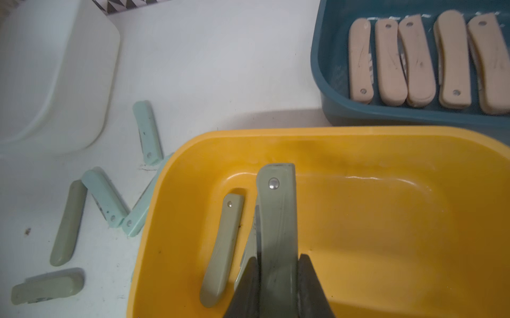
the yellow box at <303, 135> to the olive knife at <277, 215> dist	5.7 cm.
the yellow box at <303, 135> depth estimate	12.1 cm.
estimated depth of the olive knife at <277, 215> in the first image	8.7 cm.
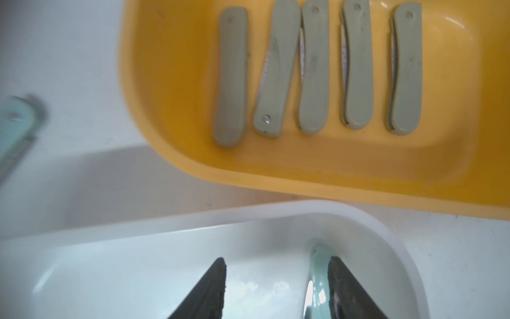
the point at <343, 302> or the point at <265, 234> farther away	The point at <265, 234>.
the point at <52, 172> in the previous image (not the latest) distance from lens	25.6 cm.
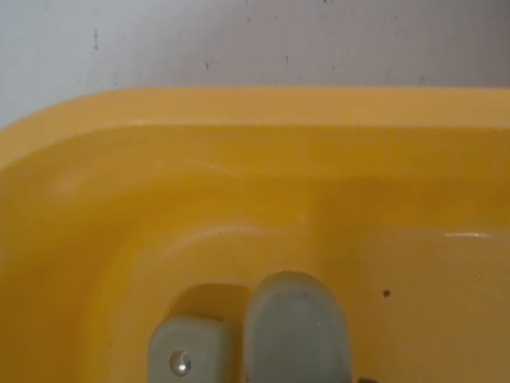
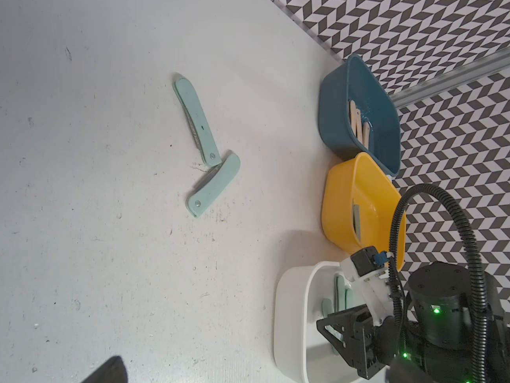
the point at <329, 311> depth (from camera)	46.7 cm.
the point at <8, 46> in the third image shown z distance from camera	13.5 cm.
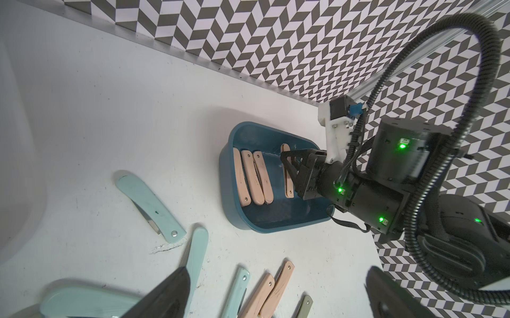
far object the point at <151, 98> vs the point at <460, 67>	The point at <460, 67>.
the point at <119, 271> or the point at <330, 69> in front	The point at <119, 271>.
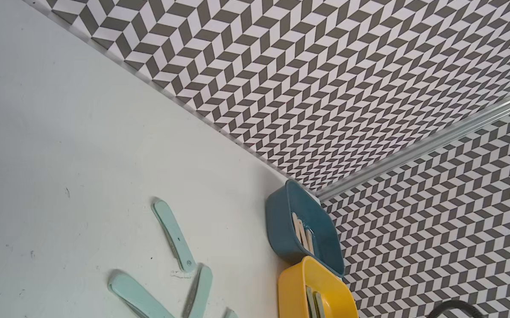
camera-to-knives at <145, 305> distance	29.6 cm.
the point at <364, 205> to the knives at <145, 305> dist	80.2 cm.
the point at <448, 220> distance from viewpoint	78.1 cm.
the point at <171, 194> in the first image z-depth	14.7 cm.
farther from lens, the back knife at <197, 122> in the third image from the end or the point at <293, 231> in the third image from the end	The point at <293, 231> in the third image from the end.
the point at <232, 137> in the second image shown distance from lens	13.9 cm.
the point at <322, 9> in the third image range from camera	13.0 cm.
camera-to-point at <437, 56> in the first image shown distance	17.9 cm.
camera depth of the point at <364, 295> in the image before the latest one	48.0 cm.
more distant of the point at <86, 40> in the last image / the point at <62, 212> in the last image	The point at <86, 40> in the last image.
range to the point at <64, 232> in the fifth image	17.2 cm.
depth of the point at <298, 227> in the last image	69.7 cm.
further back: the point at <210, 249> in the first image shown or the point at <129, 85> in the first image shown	The point at <129, 85> in the first image shown.
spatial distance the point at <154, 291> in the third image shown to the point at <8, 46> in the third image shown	8.1 cm.
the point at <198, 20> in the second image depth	13.2 cm.
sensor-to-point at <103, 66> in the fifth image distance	23.7 cm.
